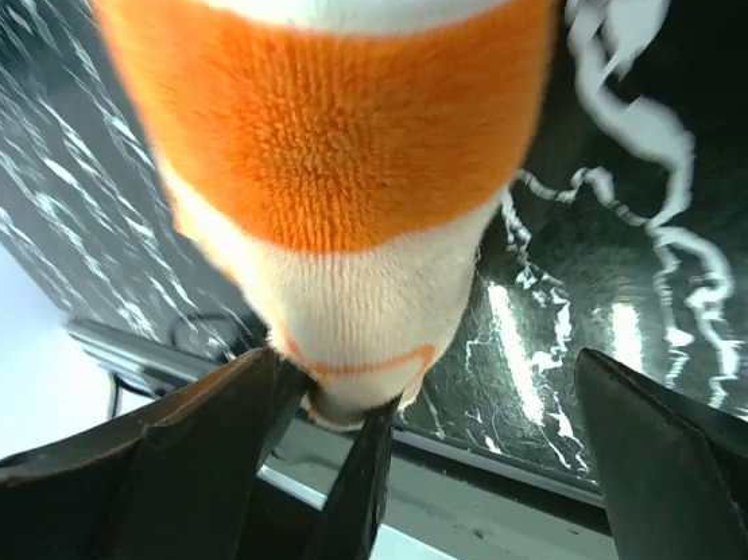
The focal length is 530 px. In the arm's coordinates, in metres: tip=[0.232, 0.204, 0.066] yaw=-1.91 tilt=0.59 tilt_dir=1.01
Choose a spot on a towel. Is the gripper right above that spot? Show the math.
Towel: at (338, 112)
Spot straight below the gripper: (515, 252)
Offset right in the image: about -0.002 m
Offset up in the image: about 0.079 m
Image right, in the arm's axes = (cos(yaw), sin(yaw)) = (cos(-1.91), sin(-1.91)) = (-0.333, -0.943)
Image up, in the arm's axes = (-sin(yaw), cos(yaw)) = (0.943, -0.333)
Move = offset right * image right + offset up * image up = -0.002 * (-0.333, -0.943) + 0.079 * (0.943, -0.333) = (0.075, -0.024) m
Goal = tip + move = (0.232, 0.204) + (0.075, -0.024) = (0.307, 0.180) m
Distance to move = sqrt(0.075^2 + (-0.024)^2) = 0.079 m
Lined up (within 0.02 m)? 0.079 >= 0.02, so no
